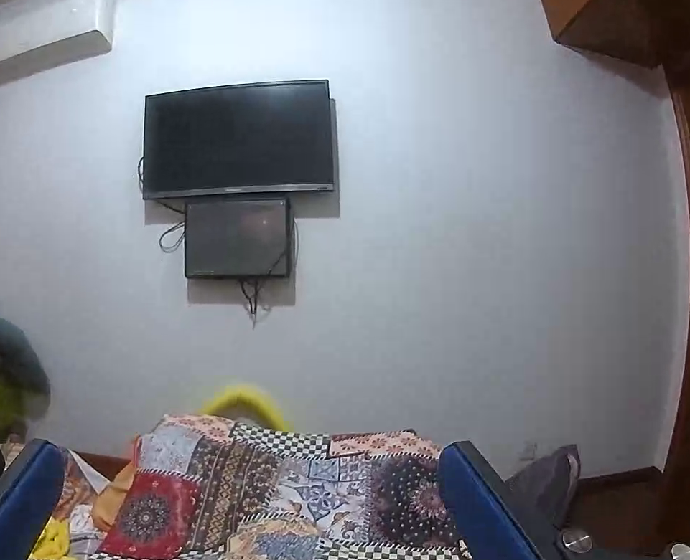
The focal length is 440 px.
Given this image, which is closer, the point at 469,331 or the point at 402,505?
the point at 402,505

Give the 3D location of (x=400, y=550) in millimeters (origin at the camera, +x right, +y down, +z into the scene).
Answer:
(124, 477, 692)

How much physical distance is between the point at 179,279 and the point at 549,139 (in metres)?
1.62

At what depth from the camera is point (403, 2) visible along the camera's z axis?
64.09 inches

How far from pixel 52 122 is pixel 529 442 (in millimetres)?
2497

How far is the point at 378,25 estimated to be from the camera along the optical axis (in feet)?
5.33

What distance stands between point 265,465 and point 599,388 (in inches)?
61.02

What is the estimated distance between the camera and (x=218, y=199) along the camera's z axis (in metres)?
1.56

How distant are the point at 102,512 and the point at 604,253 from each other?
77.79 inches

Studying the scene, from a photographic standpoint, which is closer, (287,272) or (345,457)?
(345,457)

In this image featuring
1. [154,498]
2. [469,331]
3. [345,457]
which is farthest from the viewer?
[469,331]

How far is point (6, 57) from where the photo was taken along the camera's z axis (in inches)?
56.45

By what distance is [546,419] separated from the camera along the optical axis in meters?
1.69

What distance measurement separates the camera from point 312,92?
61.36 inches

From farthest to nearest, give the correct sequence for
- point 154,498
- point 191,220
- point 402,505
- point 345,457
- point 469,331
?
point 469,331 > point 191,220 > point 345,457 > point 402,505 > point 154,498

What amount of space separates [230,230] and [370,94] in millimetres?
760

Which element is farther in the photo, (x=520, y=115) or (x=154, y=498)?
(x=520, y=115)

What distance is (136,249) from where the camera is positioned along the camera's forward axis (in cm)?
160.4

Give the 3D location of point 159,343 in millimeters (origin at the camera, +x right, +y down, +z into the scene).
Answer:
(-723, 244, 1615)

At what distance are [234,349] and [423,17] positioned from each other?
1586mm

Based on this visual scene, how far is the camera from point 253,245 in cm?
155.3

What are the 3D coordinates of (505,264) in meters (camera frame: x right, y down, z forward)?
(0.635, -0.071, 1.663)

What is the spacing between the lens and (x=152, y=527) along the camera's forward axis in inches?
26.65
